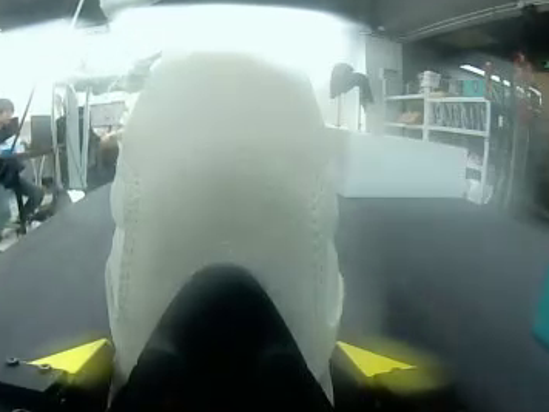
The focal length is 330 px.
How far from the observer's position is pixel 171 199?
3.10 inches

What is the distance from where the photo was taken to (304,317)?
3.48 inches

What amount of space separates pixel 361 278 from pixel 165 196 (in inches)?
7.07

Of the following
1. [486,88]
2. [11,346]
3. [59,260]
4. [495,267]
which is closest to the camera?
[11,346]

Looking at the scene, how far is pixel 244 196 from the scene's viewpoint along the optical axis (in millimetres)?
80

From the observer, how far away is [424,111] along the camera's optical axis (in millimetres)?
3938

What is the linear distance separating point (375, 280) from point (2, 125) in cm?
285.0

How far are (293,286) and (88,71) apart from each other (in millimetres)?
2044

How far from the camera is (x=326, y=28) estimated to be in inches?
172.61

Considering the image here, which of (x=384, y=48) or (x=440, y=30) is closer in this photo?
(x=440, y=30)

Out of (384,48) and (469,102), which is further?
(384,48)

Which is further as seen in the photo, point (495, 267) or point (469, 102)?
point (469, 102)

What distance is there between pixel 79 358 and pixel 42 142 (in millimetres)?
2407

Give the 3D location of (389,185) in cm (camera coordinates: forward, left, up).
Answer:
(51.5, -19.1, 3.5)

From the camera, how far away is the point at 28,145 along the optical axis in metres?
1.752

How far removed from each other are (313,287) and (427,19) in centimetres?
507.8

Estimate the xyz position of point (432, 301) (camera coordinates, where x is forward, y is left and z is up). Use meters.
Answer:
(0.193, -0.108, -0.061)

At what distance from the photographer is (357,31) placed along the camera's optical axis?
4.496m

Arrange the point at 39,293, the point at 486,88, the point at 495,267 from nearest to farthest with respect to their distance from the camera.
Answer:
the point at 39,293
the point at 495,267
the point at 486,88

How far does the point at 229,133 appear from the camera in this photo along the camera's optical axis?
78 mm

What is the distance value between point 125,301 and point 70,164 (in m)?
2.244

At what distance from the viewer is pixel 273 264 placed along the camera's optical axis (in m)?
0.083

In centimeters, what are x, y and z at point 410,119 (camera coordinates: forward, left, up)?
(433.6, -200.5, 126.3)
